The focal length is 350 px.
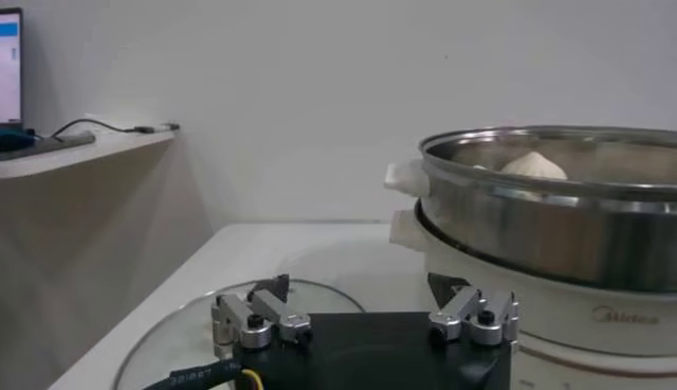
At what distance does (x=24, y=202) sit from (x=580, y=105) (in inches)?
48.69

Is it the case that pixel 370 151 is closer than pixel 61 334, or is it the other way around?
pixel 370 151

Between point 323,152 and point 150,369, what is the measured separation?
1.549 feet

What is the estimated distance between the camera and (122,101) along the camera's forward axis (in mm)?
736

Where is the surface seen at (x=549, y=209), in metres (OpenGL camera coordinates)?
(0.140, -0.007, -0.233)

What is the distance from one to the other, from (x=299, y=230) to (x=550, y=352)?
52.3 cm

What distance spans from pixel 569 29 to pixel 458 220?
520 millimetres

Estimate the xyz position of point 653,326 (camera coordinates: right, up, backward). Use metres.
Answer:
(0.211, -0.087, -0.234)

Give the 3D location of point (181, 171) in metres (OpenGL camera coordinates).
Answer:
(-0.355, 0.060, -0.766)

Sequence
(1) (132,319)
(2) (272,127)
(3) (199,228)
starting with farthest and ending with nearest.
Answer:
(3) (199,228), (2) (272,127), (1) (132,319)

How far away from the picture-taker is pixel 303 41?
656 millimetres

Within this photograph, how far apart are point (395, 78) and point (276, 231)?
38.3 cm

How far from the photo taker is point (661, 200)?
206 millimetres

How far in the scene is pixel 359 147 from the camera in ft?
2.31

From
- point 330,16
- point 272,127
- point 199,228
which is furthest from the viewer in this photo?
point 199,228

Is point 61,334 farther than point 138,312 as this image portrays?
Yes

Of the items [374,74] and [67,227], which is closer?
[374,74]

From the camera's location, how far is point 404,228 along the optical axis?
377 mm

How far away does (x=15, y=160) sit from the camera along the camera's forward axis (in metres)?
0.44

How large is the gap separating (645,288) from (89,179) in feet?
3.20

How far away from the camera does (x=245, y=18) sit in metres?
0.66

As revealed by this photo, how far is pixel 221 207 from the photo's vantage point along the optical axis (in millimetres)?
780

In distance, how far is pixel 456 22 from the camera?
0.61 metres
